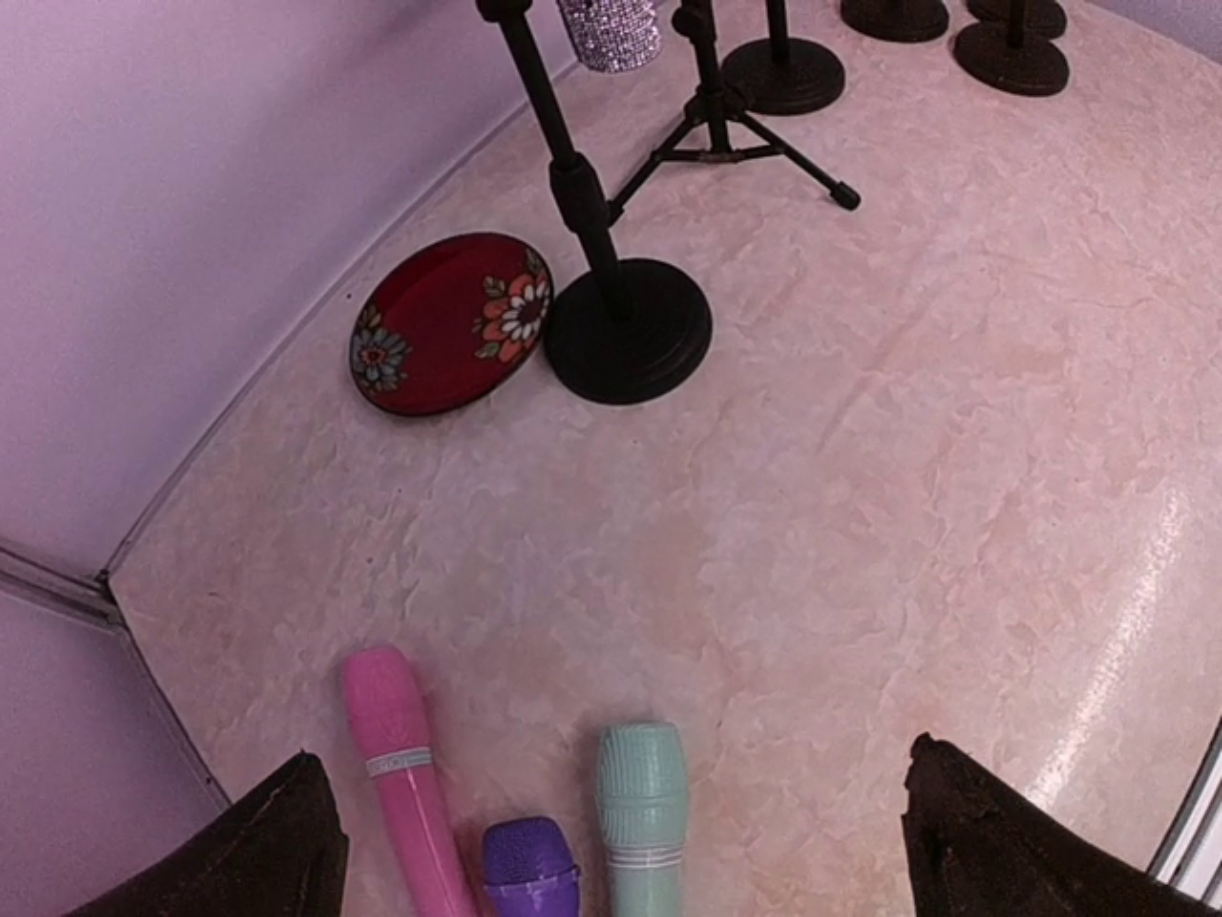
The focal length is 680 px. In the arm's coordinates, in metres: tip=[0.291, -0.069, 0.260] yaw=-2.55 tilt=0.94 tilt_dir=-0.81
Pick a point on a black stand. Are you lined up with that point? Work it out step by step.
Black stand: pixel (631, 325)
Where the gripper would land, going straight down: (735, 773)
Error right in the picture ≈ -0.042 m
Error up in the picture ≈ 0.267 m
Picture right, in the arm's axes = (cos(yaw), sin(yaw)) = (cos(-2.55), sin(-2.55)) = (-0.830, -0.558)
Picture up, in the arm's axes = (-sin(yaw), cos(yaw)) = (0.558, -0.830)
Move = error right × picture right + error up × picture up = -0.042 × (-0.830, -0.558) + 0.267 × (0.558, -0.830) = (0.184, -0.198) m
Target = tip + move = (0.291, -0.069) + (0.184, -0.198) = (0.475, -0.267) m
Distance to move = √(0.184² + (-0.198)²) = 0.270 m
Lined up (within 0.02 m)? 0.270 ≥ 0.02, so no
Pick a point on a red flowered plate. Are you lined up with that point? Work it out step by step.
Red flowered plate: pixel (451, 323)
Where the gripper would land, going straight down: (735, 773)
Error right in the picture ≈ -0.176 m
Error up in the picture ≈ 0.303 m
Picture right, in the arm's axes = (cos(yaw), sin(yaw)) = (cos(-2.55), sin(-2.55)) = (-0.830, -0.558)
Picture up, in the arm's axes = (-sin(yaw), cos(yaw)) = (0.558, -0.830)
Move = error right × picture right + error up × picture up = -0.176 × (-0.830, -0.558) + 0.303 × (0.558, -0.830) = (0.315, -0.153) m
Target = tip + move = (0.291, -0.069) + (0.315, -0.153) = (0.606, -0.222) m
Distance to move = √(0.315² + (-0.153)²) = 0.350 m
Lined up (within 0.02 m)? 0.350 ≥ 0.02, so no
